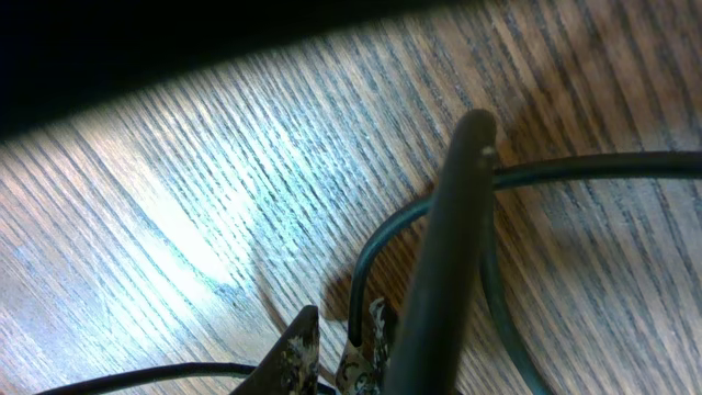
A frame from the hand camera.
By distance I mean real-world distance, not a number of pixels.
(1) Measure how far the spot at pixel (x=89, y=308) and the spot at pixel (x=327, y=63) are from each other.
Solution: 132 mm
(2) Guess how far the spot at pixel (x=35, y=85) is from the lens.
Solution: 101 mm
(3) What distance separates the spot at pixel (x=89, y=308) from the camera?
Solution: 135 mm
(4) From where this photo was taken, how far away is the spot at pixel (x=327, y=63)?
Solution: 75 mm
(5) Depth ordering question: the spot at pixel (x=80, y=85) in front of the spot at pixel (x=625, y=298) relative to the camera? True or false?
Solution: False
